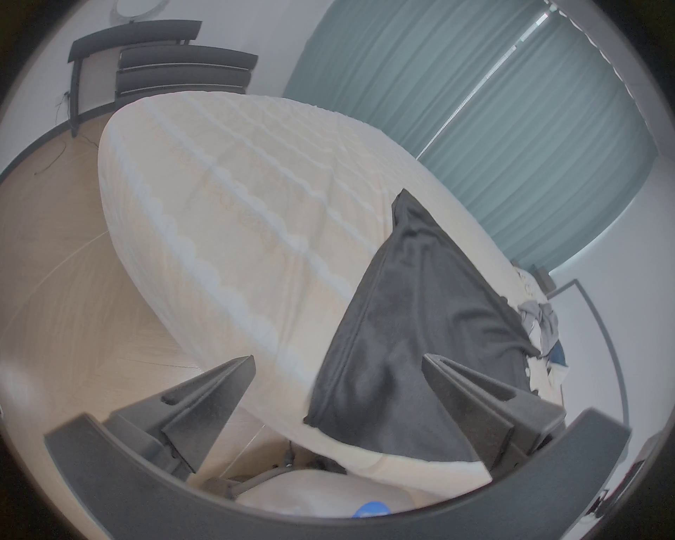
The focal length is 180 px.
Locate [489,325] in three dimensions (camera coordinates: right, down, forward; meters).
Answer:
(0.289, 0.105, 0.274)

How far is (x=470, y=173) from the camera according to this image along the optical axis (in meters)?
1.19

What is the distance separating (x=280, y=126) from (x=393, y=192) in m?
0.27

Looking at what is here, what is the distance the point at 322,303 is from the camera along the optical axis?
0.15m

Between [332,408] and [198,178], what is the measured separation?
23.3cm

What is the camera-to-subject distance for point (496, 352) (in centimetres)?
24.2

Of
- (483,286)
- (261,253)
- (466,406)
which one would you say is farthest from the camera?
(483,286)

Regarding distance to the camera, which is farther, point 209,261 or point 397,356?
point 397,356

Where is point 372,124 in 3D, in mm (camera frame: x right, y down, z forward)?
(319, -1320, 1368)

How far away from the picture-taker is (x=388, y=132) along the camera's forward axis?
1.34 metres

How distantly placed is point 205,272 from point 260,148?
0.663 feet

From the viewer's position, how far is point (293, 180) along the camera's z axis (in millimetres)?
210

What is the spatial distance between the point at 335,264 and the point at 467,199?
1.71m

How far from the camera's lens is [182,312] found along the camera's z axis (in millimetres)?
115

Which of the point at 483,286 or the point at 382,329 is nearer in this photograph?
the point at 382,329

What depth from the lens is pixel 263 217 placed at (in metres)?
0.16

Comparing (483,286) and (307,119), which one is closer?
(483,286)

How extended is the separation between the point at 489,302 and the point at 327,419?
0.41 m

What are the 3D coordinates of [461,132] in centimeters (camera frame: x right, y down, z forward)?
(99.6, -110.5, 105.2)

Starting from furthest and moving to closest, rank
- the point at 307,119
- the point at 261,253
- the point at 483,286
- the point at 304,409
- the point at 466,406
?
the point at 307,119 → the point at 483,286 → the point at 261,253 → the point at 304,409 → the point at 466,406

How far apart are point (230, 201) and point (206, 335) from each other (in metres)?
0.12

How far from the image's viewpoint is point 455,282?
0.28 metres

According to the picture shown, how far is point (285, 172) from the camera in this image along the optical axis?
0.21 metres
